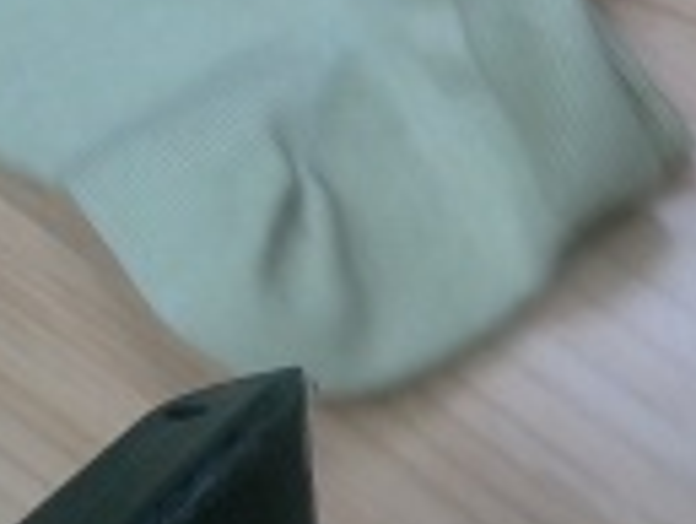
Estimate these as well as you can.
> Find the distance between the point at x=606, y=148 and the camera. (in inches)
Roughly 6.2 inches.
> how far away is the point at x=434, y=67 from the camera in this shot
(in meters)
Roughly 0.171 meters.
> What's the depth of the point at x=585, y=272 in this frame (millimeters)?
Roughly 159 millimeters.
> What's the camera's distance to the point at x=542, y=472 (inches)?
Roughly 5.7 inches.
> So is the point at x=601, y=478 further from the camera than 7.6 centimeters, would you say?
Yes.
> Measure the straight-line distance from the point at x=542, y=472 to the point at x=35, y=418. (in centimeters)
Roughly 7.1 centimeters.
